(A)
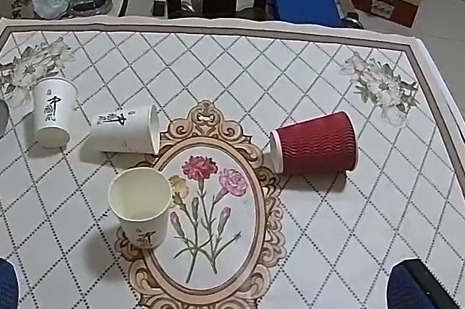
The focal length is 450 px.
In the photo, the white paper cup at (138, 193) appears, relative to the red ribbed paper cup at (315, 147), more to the left.
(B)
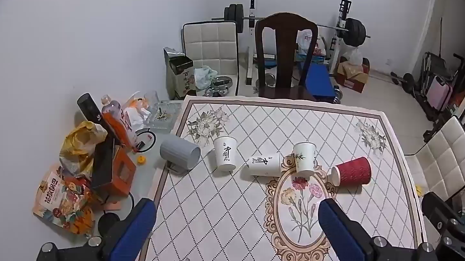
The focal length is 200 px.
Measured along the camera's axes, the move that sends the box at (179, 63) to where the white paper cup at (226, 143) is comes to 31 centimeters right, 47 centimeters down and 51 centimeters back.
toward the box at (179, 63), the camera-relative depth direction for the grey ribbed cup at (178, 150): farther
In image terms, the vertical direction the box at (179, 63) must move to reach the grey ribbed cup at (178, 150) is down.
